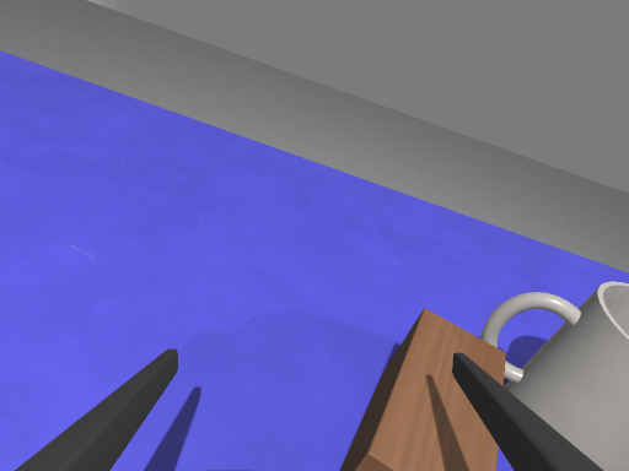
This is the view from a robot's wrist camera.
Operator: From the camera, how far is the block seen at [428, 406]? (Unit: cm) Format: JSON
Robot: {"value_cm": 17.5}
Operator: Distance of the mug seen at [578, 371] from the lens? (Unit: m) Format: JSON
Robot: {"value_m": 0.216}
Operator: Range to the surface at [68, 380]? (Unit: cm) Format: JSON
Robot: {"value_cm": 20.4}
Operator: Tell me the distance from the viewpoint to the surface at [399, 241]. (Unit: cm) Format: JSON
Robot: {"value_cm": 40.7}
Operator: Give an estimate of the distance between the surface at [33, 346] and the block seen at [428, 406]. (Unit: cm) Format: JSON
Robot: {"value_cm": 20.2}
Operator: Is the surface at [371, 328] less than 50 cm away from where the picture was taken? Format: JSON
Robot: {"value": true}
